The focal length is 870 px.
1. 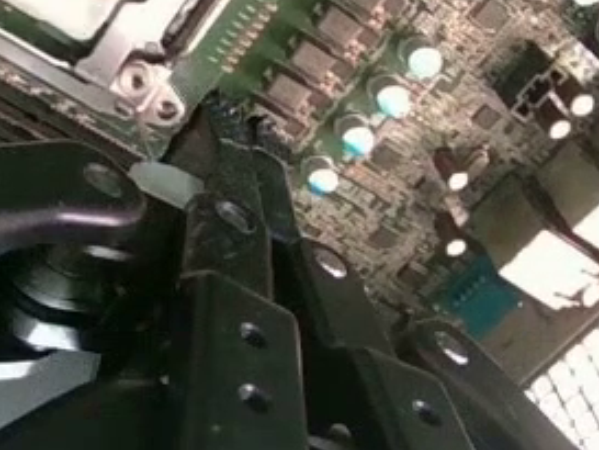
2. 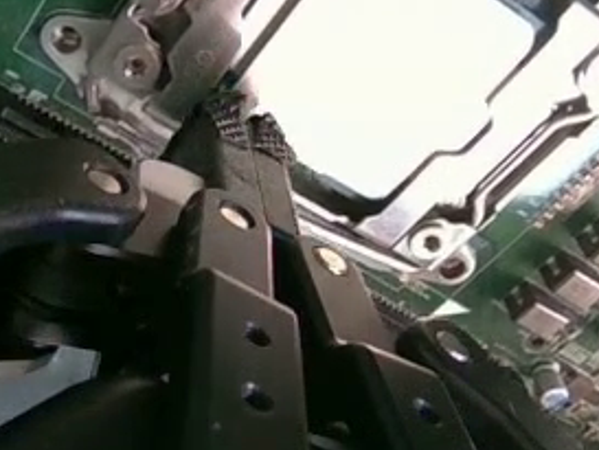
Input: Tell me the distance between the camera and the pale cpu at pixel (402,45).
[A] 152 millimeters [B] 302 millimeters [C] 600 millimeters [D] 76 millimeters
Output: [A] 152 millimeters
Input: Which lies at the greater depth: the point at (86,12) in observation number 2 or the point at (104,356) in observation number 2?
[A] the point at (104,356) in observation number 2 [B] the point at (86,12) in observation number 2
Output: [B] the point at (86,12) in observation number 2
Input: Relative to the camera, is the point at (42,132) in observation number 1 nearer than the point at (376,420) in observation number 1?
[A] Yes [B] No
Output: [B] No
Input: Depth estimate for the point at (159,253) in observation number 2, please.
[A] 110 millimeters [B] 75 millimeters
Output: [A] 110 millimeters
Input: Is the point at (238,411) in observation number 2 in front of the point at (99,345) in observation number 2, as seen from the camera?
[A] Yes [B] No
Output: [A] Yes
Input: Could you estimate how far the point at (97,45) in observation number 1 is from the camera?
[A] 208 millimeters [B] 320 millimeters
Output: [A] 208 millimeters
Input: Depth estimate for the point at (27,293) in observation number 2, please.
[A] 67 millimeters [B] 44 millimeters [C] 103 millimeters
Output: [C] 103 millimeters
